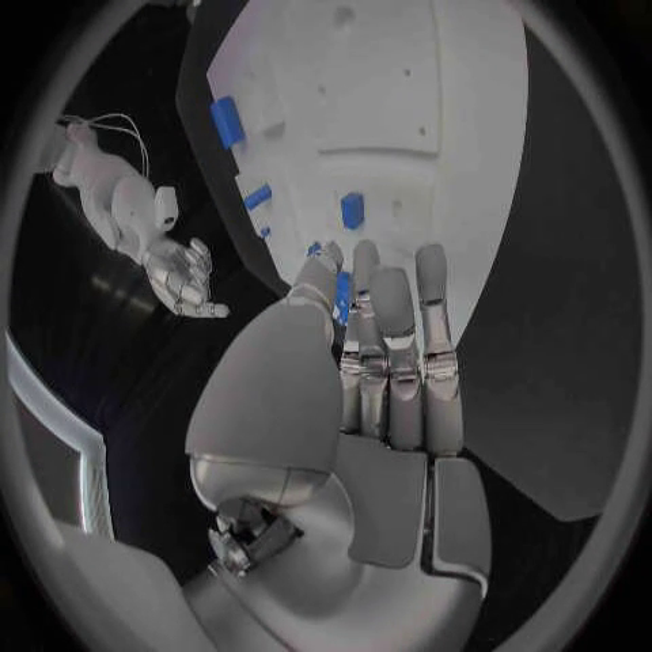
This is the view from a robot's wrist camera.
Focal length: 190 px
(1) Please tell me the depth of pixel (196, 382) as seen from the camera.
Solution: approximately 35.3 inches
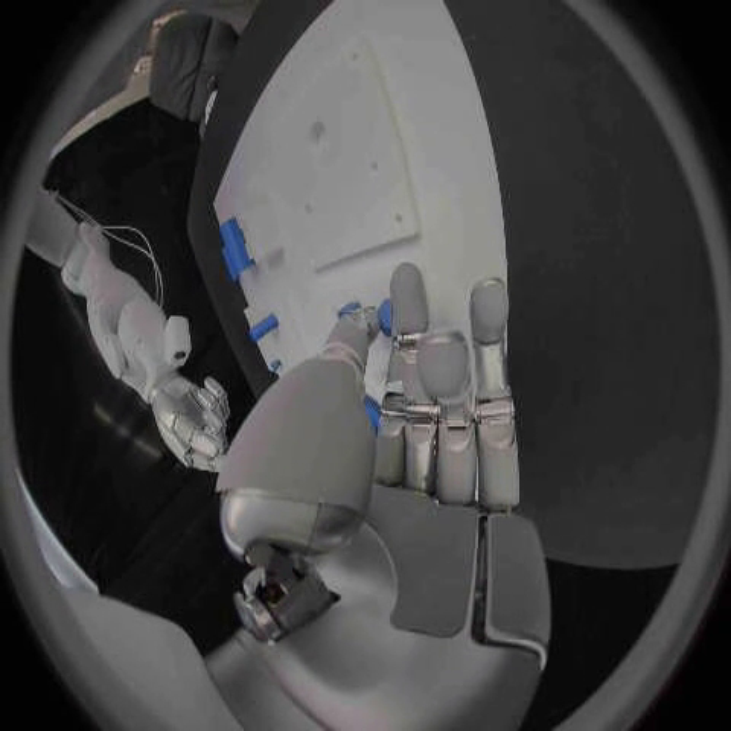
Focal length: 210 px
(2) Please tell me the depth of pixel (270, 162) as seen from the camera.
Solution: approximately 5.8 inches
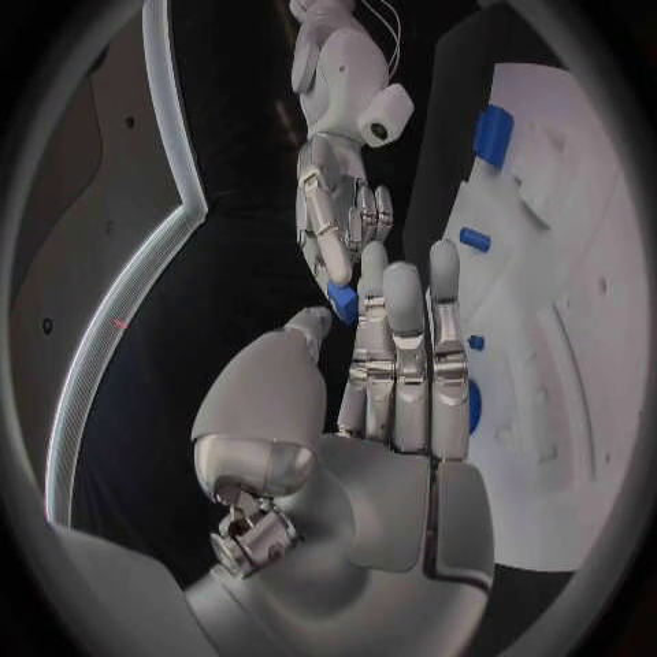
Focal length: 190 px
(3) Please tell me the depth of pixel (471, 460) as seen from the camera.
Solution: approximately 6.3 inches
